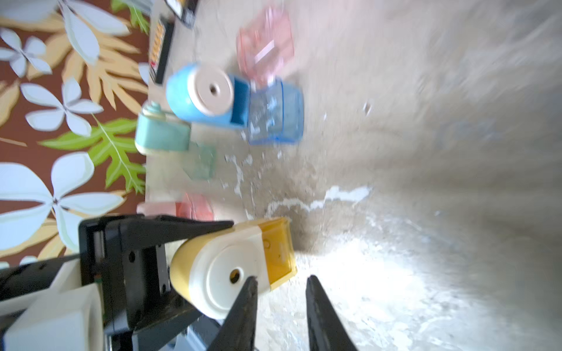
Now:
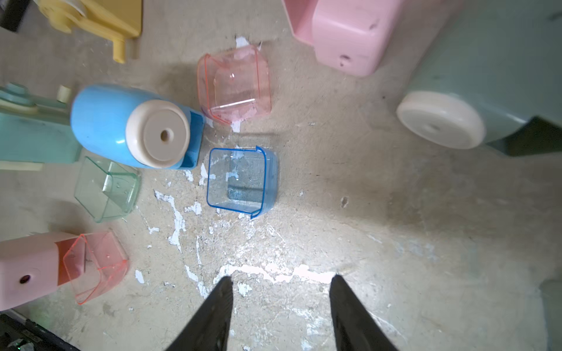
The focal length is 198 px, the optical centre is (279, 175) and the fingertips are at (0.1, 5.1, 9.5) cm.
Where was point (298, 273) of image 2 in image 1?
[330, 196]
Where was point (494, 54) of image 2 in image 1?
out of view
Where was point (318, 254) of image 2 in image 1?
[347, 171]
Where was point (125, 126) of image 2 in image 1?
[187, 87]
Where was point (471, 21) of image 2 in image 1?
out of view
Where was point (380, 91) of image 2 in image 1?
out of view
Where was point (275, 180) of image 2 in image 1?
[302, 113]
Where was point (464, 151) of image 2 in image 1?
out of view
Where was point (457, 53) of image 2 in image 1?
out of view
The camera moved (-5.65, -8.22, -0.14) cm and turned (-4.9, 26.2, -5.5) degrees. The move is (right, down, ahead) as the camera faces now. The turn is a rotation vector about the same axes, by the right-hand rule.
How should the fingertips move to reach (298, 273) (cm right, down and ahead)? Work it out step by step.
In image 1: (330, 196)
Lens distortion: small
With the camera's turn undone = (330, 196) rotated by (4.9, -26.2, 5.5) degrees = (236, 179)
Disparity in y = 179 - 273 = -94 px
Pixels from centre = 179 - 175 = 4 px
Depth = (focal length × move down - pixels from centre × move ahead) / disparity = (198 × (-8.22) - 4 × (-0.14)) / (-94) = (-1627.56 - (-0.56)) / (-94) = -1627 / (-94) = 17.3 cm
Right of the camera ≈ 1.7 cm
Down from the camera ≈ 8.1 cm
From the fingertips = (right, down, depth) - fingertips = (1.7, 8.1, 17.3) - (0.1, 5.1, 9.5) = (1.6, 3.0, 7.8) cm
If I closed now, would that point be between the fingertips? no
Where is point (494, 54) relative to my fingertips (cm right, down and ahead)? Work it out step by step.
In image 1: out of view, so can't triangulate
Depth ≈ 9.5 cm
Right of the camera ≈ 10.4 cm
Down from the camera ≈ -5.4 cm
From the fingertips = (right, down, depth) - fingertips = (10.4, -5.4, 9.5) - (0.1, 5.1, 9.5) = (10.3, -10.5, 0.0) cm
If I closed now, would that point be between the fingertips? no
